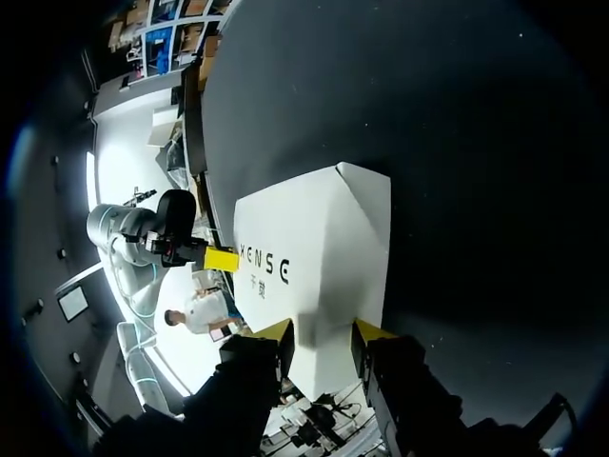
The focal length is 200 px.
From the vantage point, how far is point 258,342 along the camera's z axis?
77mm

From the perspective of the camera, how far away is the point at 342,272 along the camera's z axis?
10.4cm

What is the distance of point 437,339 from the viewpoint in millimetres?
108

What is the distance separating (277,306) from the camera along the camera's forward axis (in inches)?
5.55

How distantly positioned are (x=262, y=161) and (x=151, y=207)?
10.231 ft

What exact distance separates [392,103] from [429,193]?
56 millimetres

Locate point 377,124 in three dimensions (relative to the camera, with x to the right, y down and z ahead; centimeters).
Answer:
(3.5, -7.1, 10.1)

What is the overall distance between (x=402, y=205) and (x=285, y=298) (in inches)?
3.70

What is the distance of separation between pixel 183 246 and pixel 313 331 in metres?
0.197

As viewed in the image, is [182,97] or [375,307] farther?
[182,97]

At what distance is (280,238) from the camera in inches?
5.31

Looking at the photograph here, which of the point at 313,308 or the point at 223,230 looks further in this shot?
the point at 223,230

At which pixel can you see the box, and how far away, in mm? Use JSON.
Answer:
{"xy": [314, 248], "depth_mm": 104}

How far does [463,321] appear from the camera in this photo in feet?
0.295

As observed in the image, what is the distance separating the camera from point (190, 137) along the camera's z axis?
139.4 cm

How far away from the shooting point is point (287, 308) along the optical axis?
0.417 ft

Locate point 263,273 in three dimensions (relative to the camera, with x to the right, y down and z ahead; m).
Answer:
(-0.046, 0.025, 0.161)

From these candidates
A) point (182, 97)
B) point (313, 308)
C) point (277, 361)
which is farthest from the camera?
point (182, 97)
